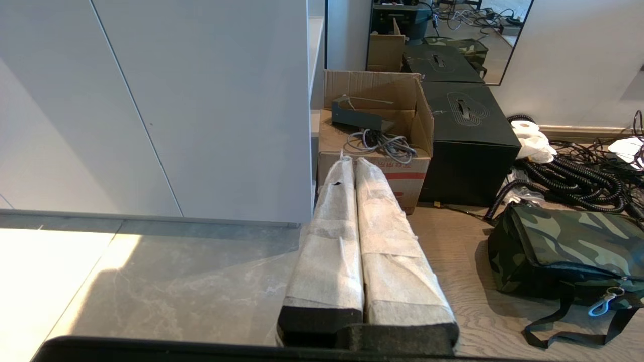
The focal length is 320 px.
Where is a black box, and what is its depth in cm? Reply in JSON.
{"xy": [465, 141], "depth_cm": 90.2}
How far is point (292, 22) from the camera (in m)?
0.51
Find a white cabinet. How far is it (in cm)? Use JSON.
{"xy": [200, 100], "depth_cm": 61.5}
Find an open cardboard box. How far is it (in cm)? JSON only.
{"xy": [411, 170], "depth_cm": 90.5}
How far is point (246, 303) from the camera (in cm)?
80.6
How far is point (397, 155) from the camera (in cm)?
87.1
